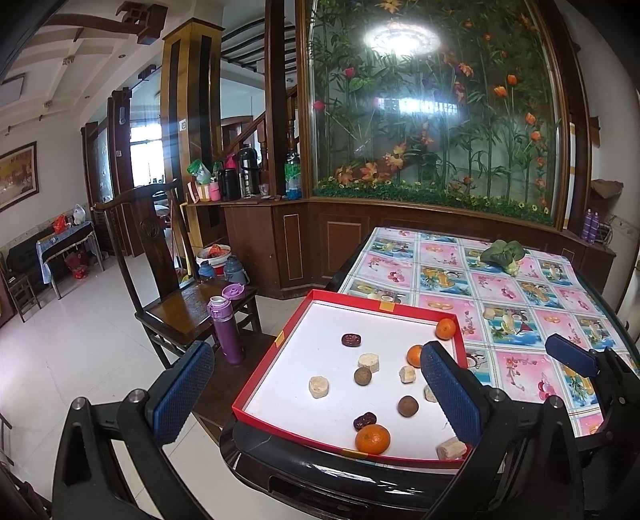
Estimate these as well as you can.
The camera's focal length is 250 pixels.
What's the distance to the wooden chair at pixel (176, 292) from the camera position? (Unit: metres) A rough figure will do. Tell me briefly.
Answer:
About 1.0 metres from the camera.
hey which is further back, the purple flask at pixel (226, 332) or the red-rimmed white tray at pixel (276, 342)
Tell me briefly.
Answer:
I think the purple flask.
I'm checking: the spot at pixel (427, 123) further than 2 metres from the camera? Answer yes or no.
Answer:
No
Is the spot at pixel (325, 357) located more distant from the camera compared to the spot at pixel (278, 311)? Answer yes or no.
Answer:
No
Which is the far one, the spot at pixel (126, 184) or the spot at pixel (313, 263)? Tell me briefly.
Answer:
I'd go with the spot at pixel (126, 184).
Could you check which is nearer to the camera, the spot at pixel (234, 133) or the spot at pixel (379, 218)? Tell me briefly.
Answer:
The spot at pixel (379, 218) is closest.
